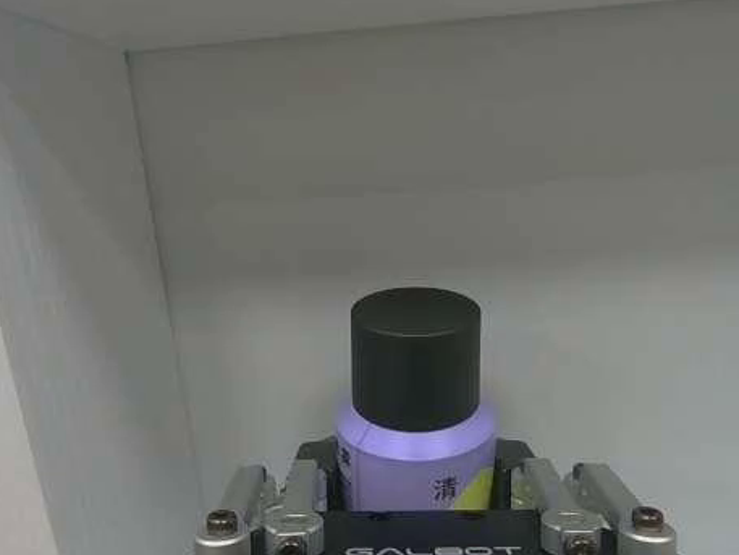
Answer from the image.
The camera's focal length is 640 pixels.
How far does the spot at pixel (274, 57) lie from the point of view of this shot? It's 21.5 cm away.
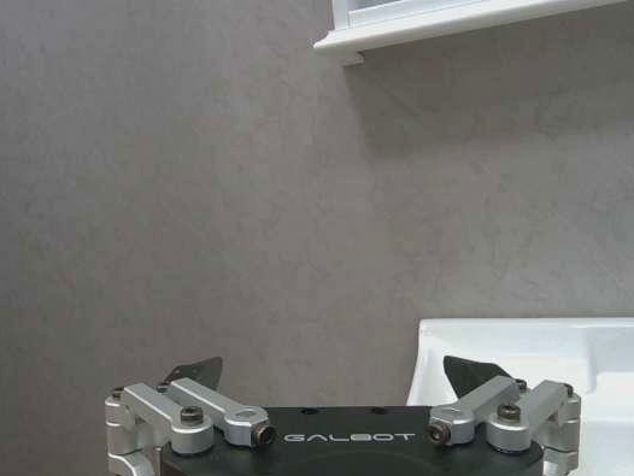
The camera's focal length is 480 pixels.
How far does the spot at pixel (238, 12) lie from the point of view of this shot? It's 67.3 cm away.
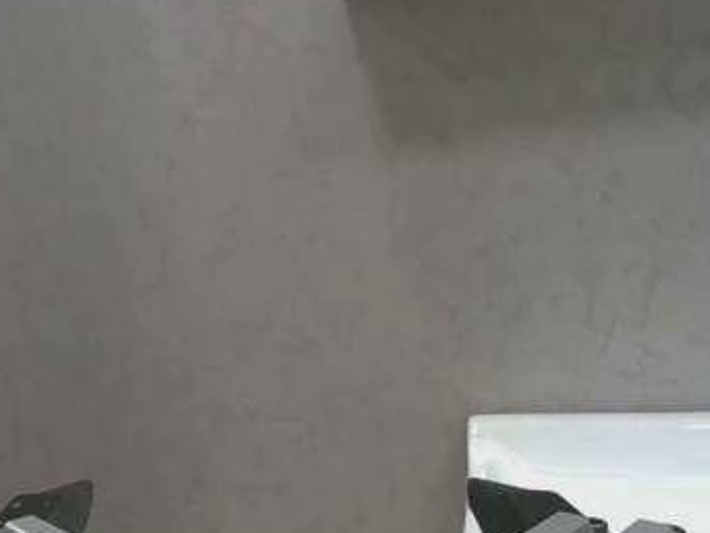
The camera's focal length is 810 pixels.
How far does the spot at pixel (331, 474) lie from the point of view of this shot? It's 76.0 cm away.
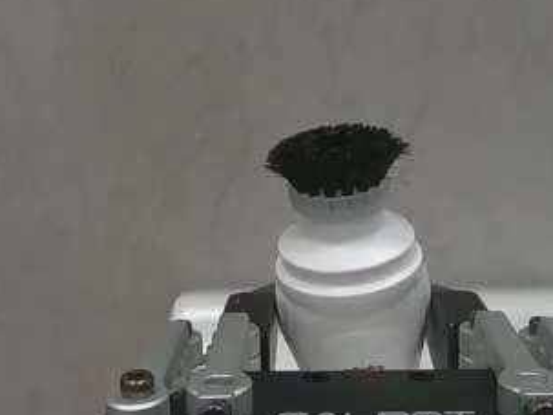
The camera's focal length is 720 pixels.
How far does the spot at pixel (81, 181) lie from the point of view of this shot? It's 44.8 cm away.
